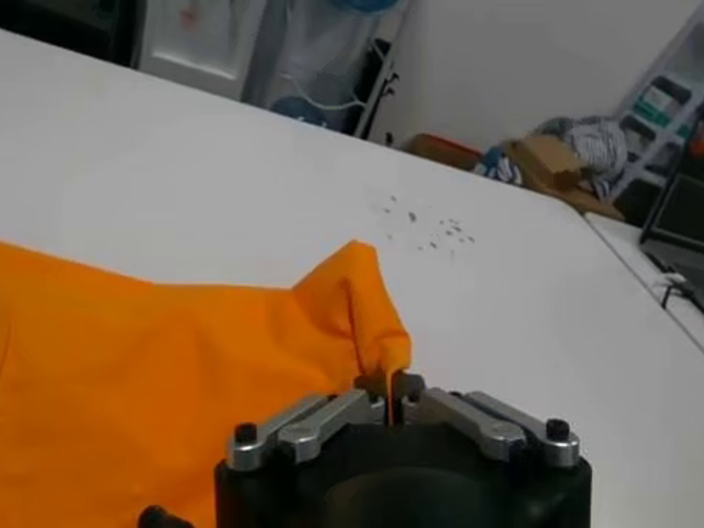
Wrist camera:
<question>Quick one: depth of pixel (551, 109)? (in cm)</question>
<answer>Around 219.1 cm.</answer>
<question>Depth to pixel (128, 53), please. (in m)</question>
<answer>It's 1.488 m away.</answer>
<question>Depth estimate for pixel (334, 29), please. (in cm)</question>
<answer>Pixel (334, 29) sits about 177.8 cm away.</answer>
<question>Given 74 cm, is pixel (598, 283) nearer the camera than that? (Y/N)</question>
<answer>Y</answer>
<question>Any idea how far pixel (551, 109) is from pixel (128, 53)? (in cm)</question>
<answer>They're about 178.6 cm apart.</answer>
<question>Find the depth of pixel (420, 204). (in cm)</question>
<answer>The camera is 51.2 cm from pixel (420, 204).</answer>
